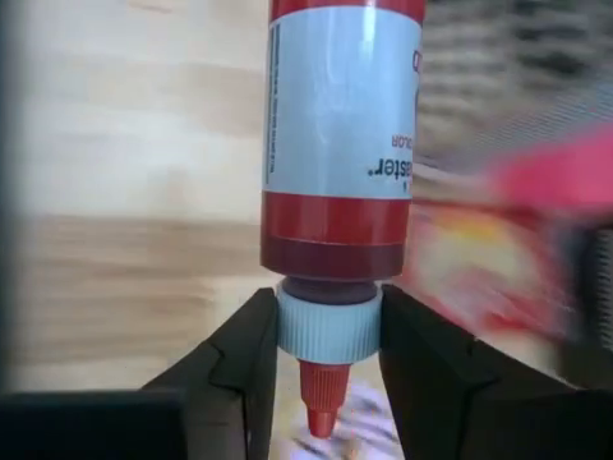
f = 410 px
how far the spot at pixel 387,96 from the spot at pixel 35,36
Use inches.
Approximately 8.8 inches
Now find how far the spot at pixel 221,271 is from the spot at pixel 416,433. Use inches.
Approximately 7.8 inches
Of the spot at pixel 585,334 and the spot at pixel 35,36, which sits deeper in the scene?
The spot at pixel 585,334
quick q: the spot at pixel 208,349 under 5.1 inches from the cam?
Yes
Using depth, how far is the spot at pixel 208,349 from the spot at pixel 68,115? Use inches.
Approximately 8.3 inches
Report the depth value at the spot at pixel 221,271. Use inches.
Approximately 10.2 inches
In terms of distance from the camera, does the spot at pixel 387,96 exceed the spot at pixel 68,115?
No
